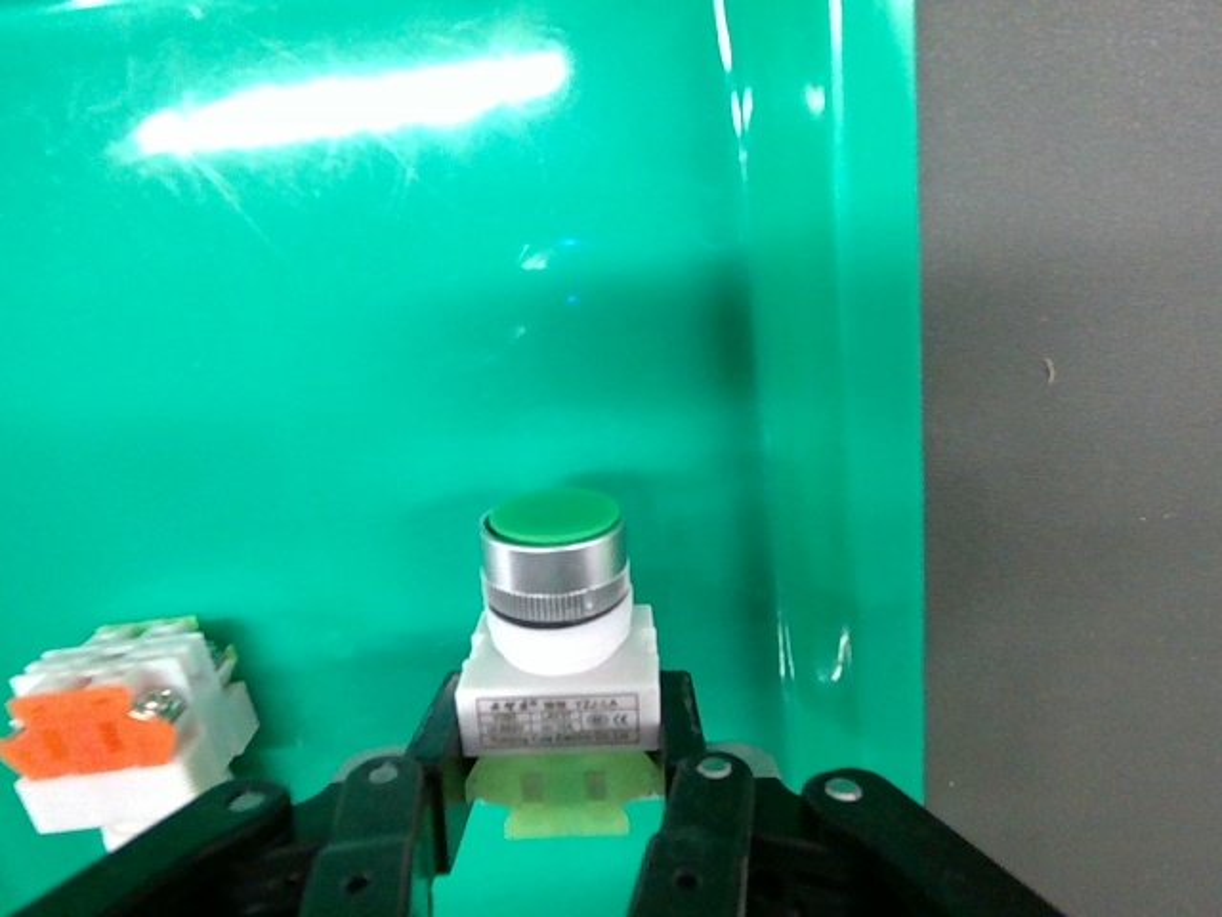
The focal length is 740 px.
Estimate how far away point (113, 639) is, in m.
0.173
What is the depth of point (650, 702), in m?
0.134
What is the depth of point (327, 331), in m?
0.156
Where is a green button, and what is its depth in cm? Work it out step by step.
Pixel: (566, 514)
Edges: (489, 528), (617, 507)
Apparent size = sqrt((617 - 489)^2 + (528 - 507)^2) = 130 px
Real size ≈ 2.5 cm
Distance = focal length * real size / apparent size = 740 * 2.5 / 130 = 14.2 cm
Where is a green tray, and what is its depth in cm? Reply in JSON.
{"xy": [537, 243], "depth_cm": 15.0}
